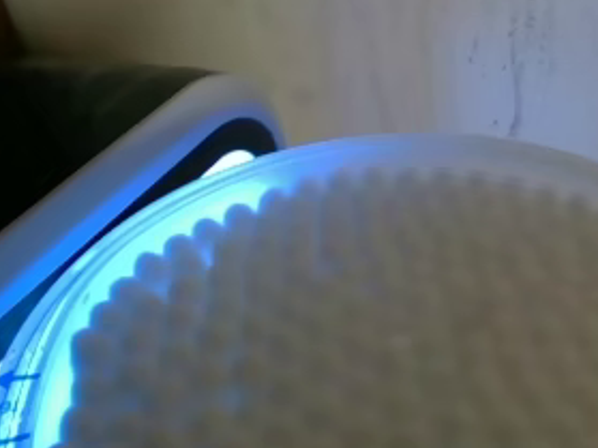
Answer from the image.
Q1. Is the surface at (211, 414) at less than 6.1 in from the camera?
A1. Yep

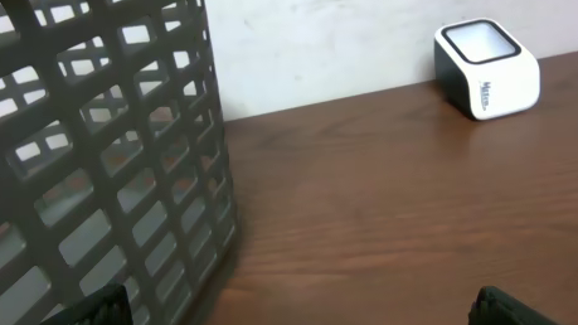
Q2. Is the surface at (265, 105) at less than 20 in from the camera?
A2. Nope

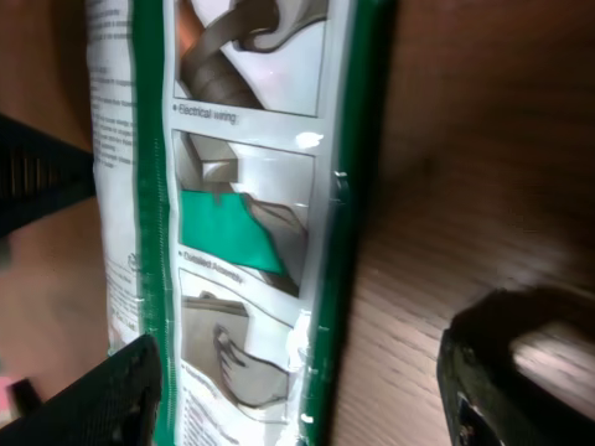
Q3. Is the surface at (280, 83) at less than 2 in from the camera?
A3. Nope

